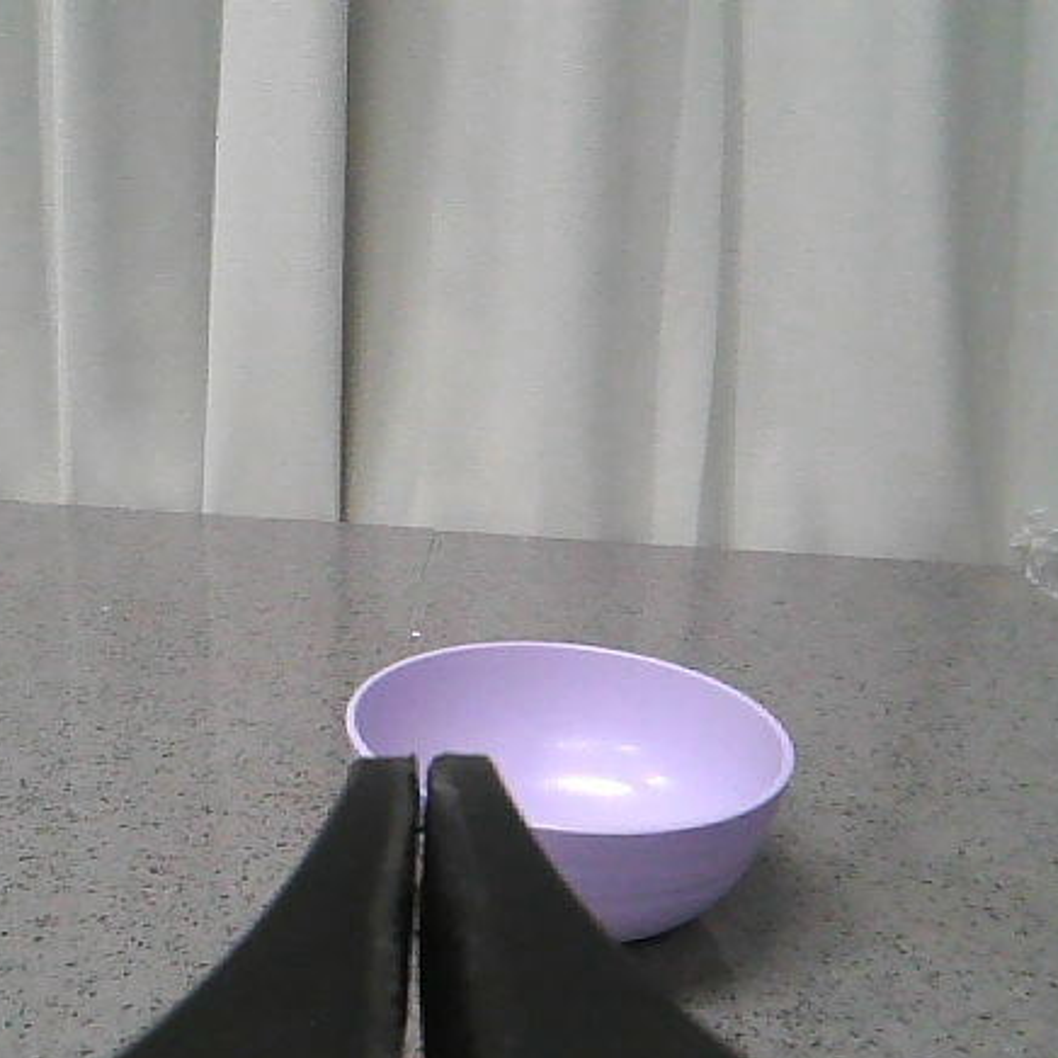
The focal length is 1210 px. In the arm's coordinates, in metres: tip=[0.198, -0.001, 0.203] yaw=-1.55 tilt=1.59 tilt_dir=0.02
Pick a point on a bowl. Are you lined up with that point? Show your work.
Bowl: pixel (646, 770)
Spot straight below the gripper: below the picture
Gap right in the picture ≈ 0.080 m
Gap up in the picture ≈ 0.254 m
Picture right, in the arm's axes = (cos(yaw), sin(yaw)) = (cos(-1.55), sin(-1.55)) = (0.021, -1.000)
Picture up, in the arm's axes = (-sin(yaw), cos(yaw)) = (1.000, 0.021)
Move = gap right × picture right + gap up × picture up = 0.080 × (0.021, -1.000) + 0.254 × (1.000, 0.021) = (0.256, -0.075) m
Target = tip + move = (0.198, -0.001) + (0.256, -0.075) = (0.454, -0.076) m
Length of the move = √(0.256² + (-0.075)²) = 0.267 m
Lined up (within 0.02 m)? 0.267 ≥ 0.02, so no
